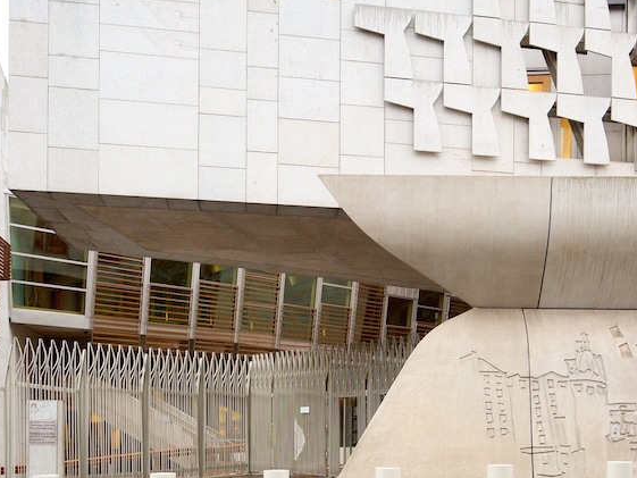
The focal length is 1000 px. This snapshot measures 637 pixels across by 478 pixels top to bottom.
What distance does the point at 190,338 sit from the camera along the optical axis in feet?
111

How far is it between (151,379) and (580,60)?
9.71 m

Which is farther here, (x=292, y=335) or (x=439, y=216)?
(x=292, y=335)

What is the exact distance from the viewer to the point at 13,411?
17.4m

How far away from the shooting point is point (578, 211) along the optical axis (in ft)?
43.2

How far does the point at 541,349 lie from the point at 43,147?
7.71m

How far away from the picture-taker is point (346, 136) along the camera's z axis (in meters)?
15.5

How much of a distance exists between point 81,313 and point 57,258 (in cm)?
196

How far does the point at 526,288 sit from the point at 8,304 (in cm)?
2403

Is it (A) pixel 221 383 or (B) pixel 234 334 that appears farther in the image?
(B) pixel 234 334

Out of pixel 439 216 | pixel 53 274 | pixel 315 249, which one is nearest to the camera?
pixel 439 216

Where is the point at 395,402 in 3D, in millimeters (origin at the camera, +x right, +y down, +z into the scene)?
(980, 2071, 12638)

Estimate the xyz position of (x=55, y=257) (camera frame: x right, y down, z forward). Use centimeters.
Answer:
(-848, 58, 3328)

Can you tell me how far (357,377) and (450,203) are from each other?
22.9ft

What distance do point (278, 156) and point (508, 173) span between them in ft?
11.9

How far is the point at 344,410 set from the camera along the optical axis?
19531 millimetres

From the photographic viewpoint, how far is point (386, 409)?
12.6 m

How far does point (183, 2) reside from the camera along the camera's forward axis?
15314 mm

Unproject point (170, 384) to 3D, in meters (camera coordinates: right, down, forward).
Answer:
(-2.80, 2.77, 19.44)

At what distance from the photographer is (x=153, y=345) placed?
34.3 m

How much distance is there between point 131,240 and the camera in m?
17.8

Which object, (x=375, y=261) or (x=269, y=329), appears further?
(x=269, y=329)

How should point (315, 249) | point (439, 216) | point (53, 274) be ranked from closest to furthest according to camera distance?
point (439, 216) < point (315, 249) < point (53, 274)
